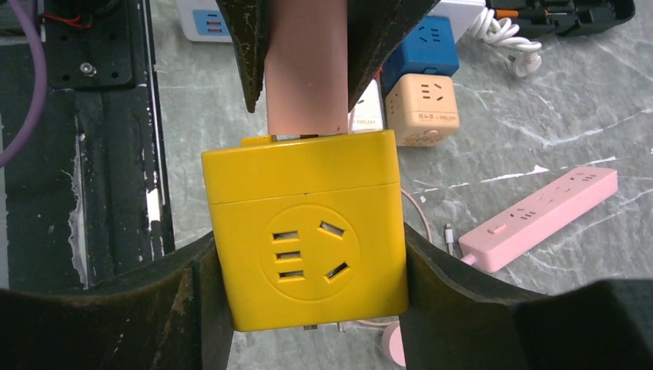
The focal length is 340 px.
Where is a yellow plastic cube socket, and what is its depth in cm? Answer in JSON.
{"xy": [305, 196], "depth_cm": 9.8}
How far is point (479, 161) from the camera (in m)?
0.391
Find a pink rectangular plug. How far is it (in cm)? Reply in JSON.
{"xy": [502, 239], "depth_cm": 32.9}
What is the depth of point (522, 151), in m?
0.407
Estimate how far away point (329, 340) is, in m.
0.318
